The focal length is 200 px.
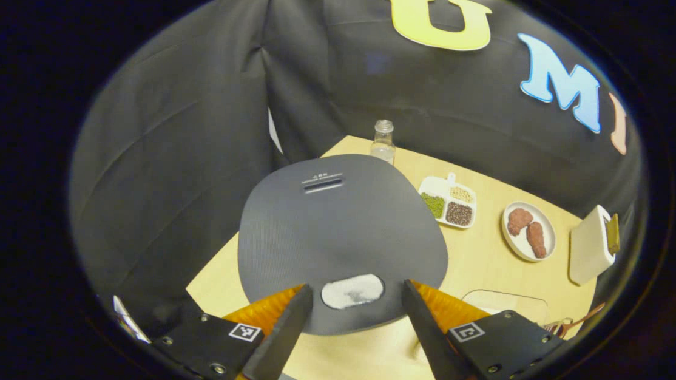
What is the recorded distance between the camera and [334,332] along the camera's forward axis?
0.119 metres

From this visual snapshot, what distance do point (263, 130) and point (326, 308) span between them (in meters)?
0.868

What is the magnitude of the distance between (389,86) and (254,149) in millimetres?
641

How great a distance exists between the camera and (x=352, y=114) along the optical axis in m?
0.707

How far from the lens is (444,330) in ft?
0.197

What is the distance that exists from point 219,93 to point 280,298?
2.751 ft

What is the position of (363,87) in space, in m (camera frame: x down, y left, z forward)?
(-0.418, -0.080, 0.602)

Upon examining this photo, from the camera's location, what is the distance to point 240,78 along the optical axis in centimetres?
60.8

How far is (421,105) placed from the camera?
538mm

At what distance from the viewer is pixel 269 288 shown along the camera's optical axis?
161 mm

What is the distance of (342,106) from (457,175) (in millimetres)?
518

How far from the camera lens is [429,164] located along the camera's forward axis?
0.622m

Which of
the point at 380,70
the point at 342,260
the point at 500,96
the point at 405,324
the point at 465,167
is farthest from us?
the point at 465,167

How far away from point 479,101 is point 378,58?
35.7 centimetres

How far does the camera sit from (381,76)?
0.538 m

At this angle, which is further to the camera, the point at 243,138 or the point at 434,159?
the point at 243,138

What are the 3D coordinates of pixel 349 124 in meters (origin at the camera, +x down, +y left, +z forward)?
(-0.304, -0.043, 0.745)

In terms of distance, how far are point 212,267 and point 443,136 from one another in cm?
83.2

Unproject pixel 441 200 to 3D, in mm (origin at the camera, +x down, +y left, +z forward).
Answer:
(30, -282, 476)

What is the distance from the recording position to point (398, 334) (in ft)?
0.795

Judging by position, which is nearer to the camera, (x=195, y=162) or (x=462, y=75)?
(x=462, y=75)

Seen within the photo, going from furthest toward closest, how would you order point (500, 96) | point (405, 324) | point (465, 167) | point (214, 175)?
point (214, 175), point (465, 167), point (500, 96), point (405, 324)

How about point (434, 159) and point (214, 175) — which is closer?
point (434, 159)
